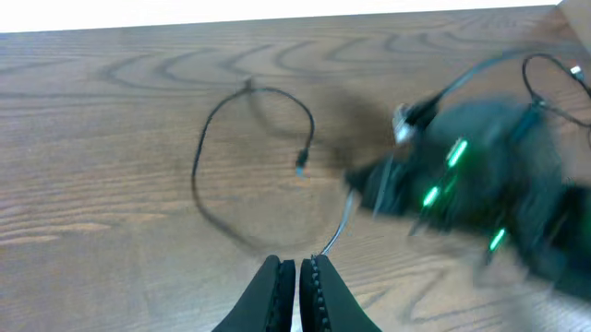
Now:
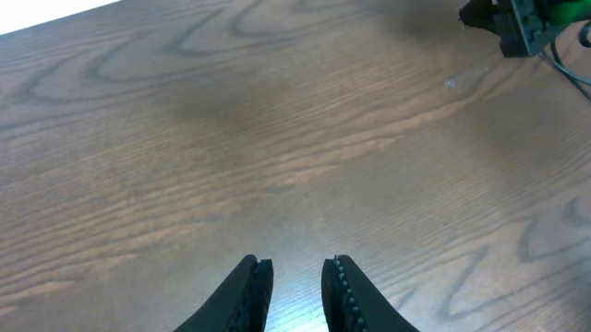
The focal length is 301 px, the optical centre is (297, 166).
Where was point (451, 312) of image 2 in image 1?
[412, 316]
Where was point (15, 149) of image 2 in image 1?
[88, 114]
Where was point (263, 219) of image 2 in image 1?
[273, 208]
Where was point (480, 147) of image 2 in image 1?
hidden
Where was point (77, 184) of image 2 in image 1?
[130, 150]
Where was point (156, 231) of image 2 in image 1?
[186, 201]
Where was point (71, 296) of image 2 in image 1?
[105, 237]
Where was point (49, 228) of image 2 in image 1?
[100, 179]
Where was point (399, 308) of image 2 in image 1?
[369, 304]
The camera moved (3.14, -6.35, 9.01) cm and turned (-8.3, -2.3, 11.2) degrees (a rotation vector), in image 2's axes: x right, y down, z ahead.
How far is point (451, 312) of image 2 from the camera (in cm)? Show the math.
Match in image 1: (412, 316)
Lens distortion: small
Without the rotation = (412, 316) rotated by (8.3, 2.3, -11.2) degrees = (441, 242)
Disparity in y = 242 - 312 = -70 px
Pixels from centre = 242 - 166 = 76 px
Depth = (focal length × move down - pixels from centre × move ahead) / disparity = (301 × (-6.35) - 76 × 9.01) / (-70) = (-1911.35 - 684.76) / (-70) = -2596.11 / (-70) = 37.1 cm
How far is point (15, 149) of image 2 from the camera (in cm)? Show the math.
Match in image 1: (88, 114)
Lens distortion: small
Without the rotation = (88, 114) rotated by (8.3, 2.3, -11.2) degrees = (90, 111)
Disparity in x = 90 - 15 = 75 px
Pixels from centre = 90 - 297 = -207 px
Depth = (focal length × move right - pixels from centre × move ahead) / disparity = (301 × 3.14 - (-207) × 9.01) / 75 = (945.14 - (-1865.07)) / 75 = 2810.21 / 75 = 37.5 cm
